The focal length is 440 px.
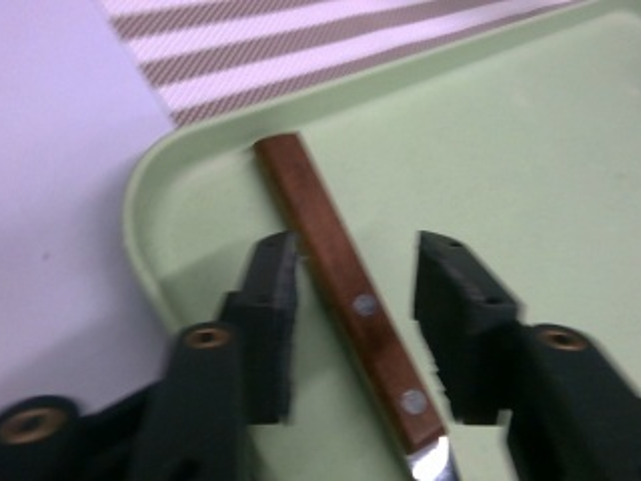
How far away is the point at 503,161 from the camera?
0.601 ft

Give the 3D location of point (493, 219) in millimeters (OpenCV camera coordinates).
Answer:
(66, -8, 166)

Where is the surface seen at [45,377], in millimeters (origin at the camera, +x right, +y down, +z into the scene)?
(-64, 32, 100)

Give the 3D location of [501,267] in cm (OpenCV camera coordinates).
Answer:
(6.5, 1.0, 15.7)

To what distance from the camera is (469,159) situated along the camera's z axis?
17.7 centimetres

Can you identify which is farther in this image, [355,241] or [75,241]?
[355,241]

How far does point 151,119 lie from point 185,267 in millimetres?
55

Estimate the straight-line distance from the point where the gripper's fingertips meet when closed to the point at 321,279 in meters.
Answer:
0.018

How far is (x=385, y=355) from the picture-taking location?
0.389 ft

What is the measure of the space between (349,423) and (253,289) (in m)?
0.058

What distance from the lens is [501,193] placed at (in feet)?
0.572

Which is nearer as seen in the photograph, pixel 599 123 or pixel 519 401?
pixel 519 401

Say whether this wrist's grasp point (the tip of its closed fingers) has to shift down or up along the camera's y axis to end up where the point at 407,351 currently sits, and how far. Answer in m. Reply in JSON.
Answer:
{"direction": "down", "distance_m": 0.024}

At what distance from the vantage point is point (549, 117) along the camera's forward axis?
0.209 meters

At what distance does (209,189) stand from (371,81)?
3.11 inches

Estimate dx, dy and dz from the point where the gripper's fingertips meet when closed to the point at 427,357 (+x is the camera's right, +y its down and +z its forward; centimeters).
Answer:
(2.2, 2.8, 1.5)

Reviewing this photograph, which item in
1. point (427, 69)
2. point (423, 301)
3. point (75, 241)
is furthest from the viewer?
point (427, 69)

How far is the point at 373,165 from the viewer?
158mm

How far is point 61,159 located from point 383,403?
115mm

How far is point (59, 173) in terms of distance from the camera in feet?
0.404

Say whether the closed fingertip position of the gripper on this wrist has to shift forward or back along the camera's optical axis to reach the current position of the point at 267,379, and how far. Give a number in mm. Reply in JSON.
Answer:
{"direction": "back", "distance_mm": 38}

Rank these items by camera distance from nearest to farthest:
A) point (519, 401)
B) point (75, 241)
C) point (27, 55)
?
point (519, 401) → point (75, 241) → point (27, 55)

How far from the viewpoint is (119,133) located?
135mm

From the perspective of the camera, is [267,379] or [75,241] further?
[75,241]

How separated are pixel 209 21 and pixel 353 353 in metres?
0.137

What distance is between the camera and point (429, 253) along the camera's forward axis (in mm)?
91
